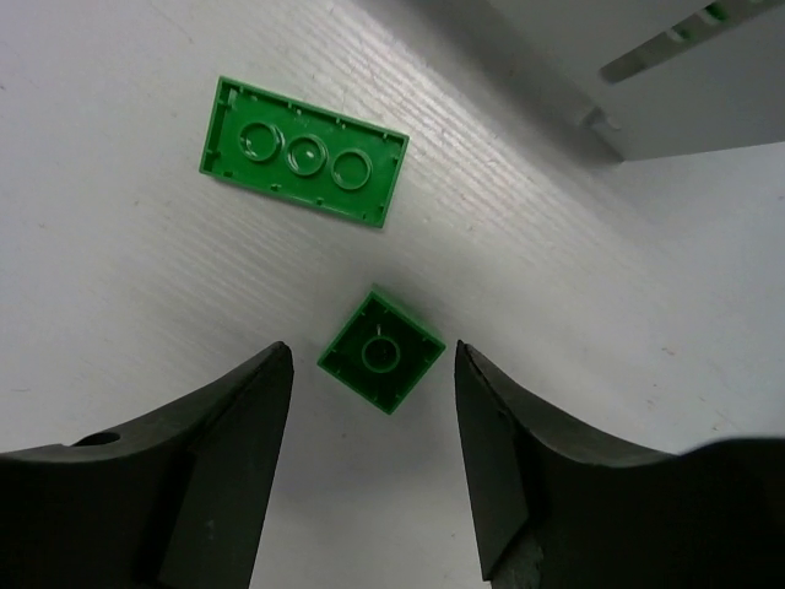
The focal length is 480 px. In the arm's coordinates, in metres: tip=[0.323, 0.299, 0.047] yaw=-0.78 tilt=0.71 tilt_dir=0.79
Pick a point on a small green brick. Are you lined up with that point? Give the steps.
Small green brick: pixel (383, 350)
Going straight down, the gripper lands at: (374, 342)
Offset right in the picture ≈ 0.004 m
Offset up in the picture ≈ -0.004 m
Picture right, in the arm's axes = (cos(yaw), sin(yaw)) = (cos(-0.78), sin(-0.78)) = (0.711, -0.703)
Picture up, in the arm's axes = (-sin(yaw), cos(yaw)) = (0.703, 0.711)
Move = offset right × picture right + offset up × picture up = 0.004 × (0.711, -0.703) + (-0.004) × (0.703, 0.711) = (0.000, -0.006) m
New position = tip + move = (0.323, 0.299) + (0.000, -0.006) = (0.323, 0.293) m
Length of the move = √(0.000² + (-0.006)²) = 0.006 m
Lined up (within 0.02 m)? 0.006 < 0.02, so yes
